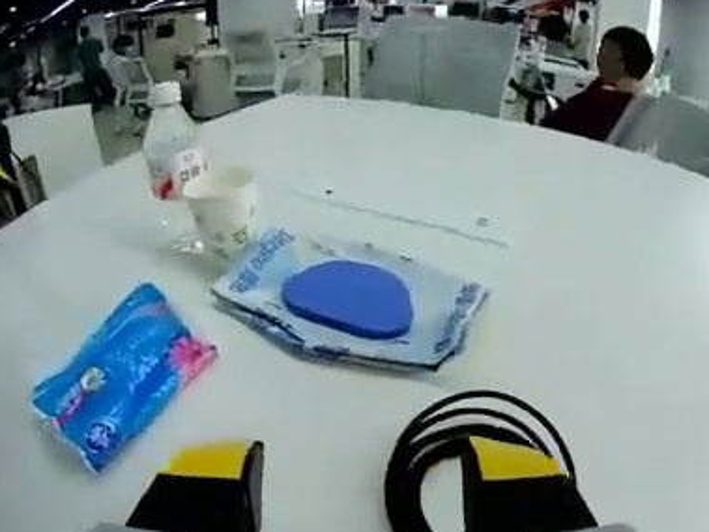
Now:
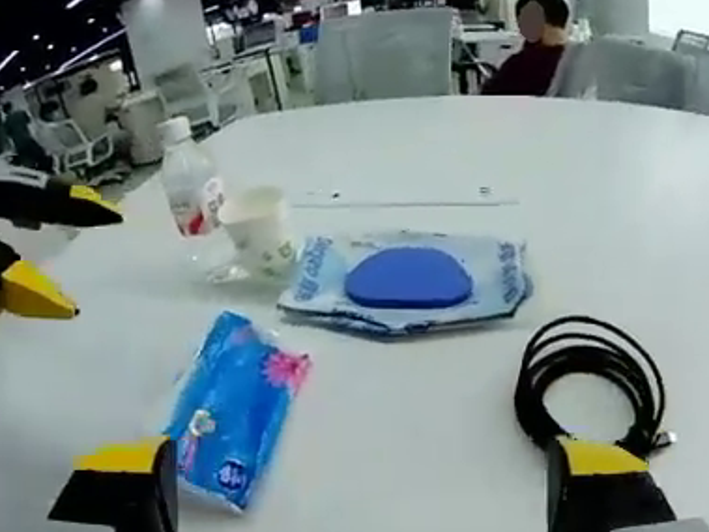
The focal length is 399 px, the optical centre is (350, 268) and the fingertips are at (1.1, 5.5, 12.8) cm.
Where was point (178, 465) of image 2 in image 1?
[58, 412]
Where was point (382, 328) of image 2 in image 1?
[296, 342]
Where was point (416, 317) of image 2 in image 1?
[334, 340]
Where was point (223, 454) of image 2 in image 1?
[101, 415]
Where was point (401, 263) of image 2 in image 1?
[349, 278]
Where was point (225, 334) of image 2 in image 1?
[137, 304]
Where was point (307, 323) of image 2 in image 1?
[232, 315]
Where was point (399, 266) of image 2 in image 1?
[345, 281]
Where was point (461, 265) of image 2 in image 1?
[409, 297]
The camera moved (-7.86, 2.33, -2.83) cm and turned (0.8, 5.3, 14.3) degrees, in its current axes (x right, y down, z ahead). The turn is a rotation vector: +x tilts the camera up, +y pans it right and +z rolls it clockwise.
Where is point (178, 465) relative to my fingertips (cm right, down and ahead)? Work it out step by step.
Match in image 1: (58, 412)
Lens distortion: too large to triangulate
Estimated depth ≈ 21.5 cm
Right of the camera ≈ -11.0 cm
Down from the camera ≈ 12.6 cm
Offset = (right, down, depth) − fingertips = (-11.0, 12.6, 21.5) − (1.1, 5.5, 12.8) = (-12.1, 7.1, 8.7) cm
Between the fingers? no
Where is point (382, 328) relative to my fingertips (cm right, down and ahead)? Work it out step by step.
Match in image 1: (296, 342)
Lens distortion: small
Without the rotation = (296, 342) rotated by (-0.8, -5.3, -14.3) degrees = (279, 365)
Parallax in x = 279 − 382 = -103 px
Pixels from centre = 279 − 350 = -71 px
Depth = (focal length × move right − pixels from centre × move ahead) ÷ parallax = (399 × (-7.86) − (-71) × (-2.83)) ÷ (-103) = (-3136.14 − 200.93) ÷ (-103) = -3337.07 ÷ (-103) = 32.4 cm
Right of the camera = (x − centre x) × depth ÷ focal length = (382 − 350) × 32.4 ÷ 399 = 2.6 cm
Down from the camera = (y − centre y) × depth ÷ focal length = (328 − 268) × 32.4 ÷ 399 = 4.9 cm
Offset = (right, down, depth) − fingertips = (2.6, 4.9, 32.4) − (1.1, 5.5, 12.8) = (1.5, -0.6, 19.6) cm
Between the fingers? no
